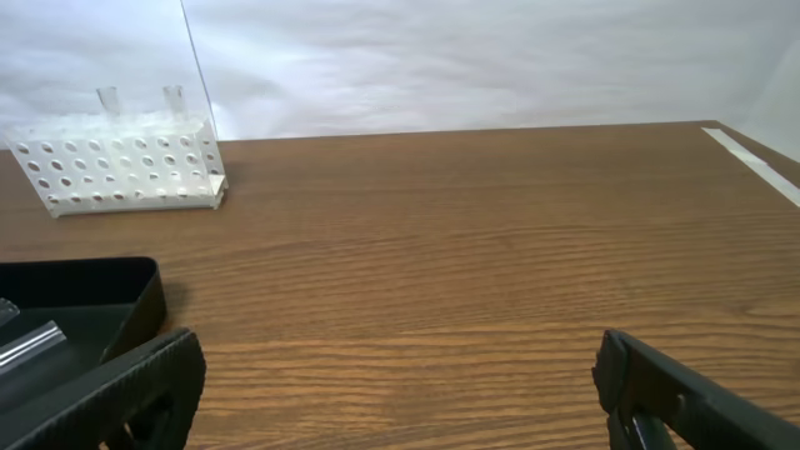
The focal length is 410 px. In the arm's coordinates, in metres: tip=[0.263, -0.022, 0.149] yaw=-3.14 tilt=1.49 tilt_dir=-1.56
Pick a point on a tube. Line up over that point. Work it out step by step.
Tube: at (25, 346)
Where the gripper would land: below the picture
Error right in the picture ≈ -0.273 m
Error up in the picture ≈ 0.125 m
Picture right, in the arm's axes = (cos(yaw), sin(yaw)) = (cos(-3.14), sin(-3.14)) = (-1.000, -0.002)
Picture up, in the arm's axes = (-sin(yaw), cos(yaw)) = (0.002, -1.000)
Move = error right · picture right + error up · picture up = -0.273 · (-1.000, -0.002) + 0.125 · (0.002, -1.000) = (0.273, -0.124) m
Target = tip + move = (0.263, -0.022) + (0.273, -0.124) = (0.536, -0.146) m
Distance to move = √(0.273² + (-0.124)²) = 0.300 m
Lined up before the move (within 0.02 m)? 0.300 ≥ 0.02, so no
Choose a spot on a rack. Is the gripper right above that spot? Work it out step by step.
Rack: at (119, 163)
Where the gripper would land: below the picture
Error right in the picture ≈ -0.290 m
Error up in the picture ≈ 0.306 m
Picture right, in the arm's axes = (cos(yaw), sin(yaw)) = (cos(-3.14), sin(-3.14)) = (-1.000, -0.002)
Picture up, in the arm's axes = (-sin(yaw), cos(yaw)) = (0.002, -1.000)
Move = error right · picture right + error up · picture up = -0.290 · (-1.000, -0.002) + 0.306 · (0.002, -1.000) = (0.291, -0.305) m
Target = tip + move = (0.263, -0.022) + (0.291, -0.305) = (0.554, -0.327) m
Distance to move = √(0.291² + (-0.305)²) = 0.422 m
Lined up (within 0.02 m)? 0.422 ≥ 0.02, so no
